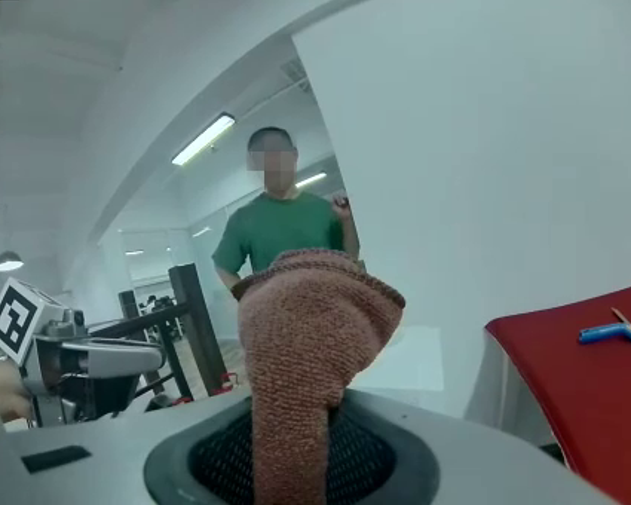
The camera sees the spot at pixel (89, 262) at a depth of 2.90 m.
In camera coordinates, the spot at pixel (403, 97) has a depth of 0.72 m.
From the viewpoint of this photo, the spot at pixel (144, 91) is 1.23 m away.
From the look of it, the spot at pixel (195, 83) is 1.09 m from the camera.
Measured from the camera, the spot at pixel (450, 305) is 0.71 m away.
